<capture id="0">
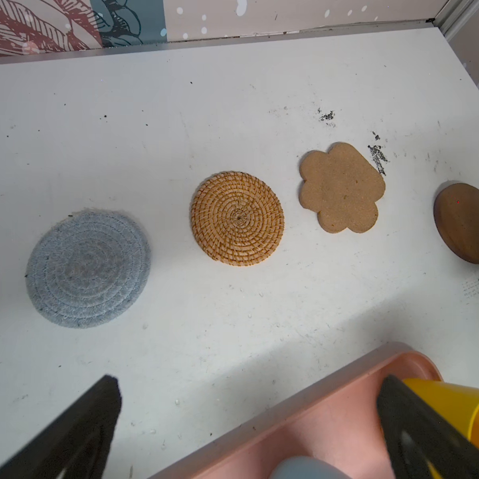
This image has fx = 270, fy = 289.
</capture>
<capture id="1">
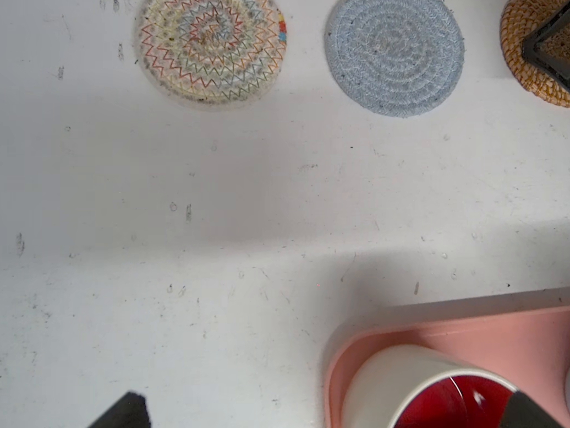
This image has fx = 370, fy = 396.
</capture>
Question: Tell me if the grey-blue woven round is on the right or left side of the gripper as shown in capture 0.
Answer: left

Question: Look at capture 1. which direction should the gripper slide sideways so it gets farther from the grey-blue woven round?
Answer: left

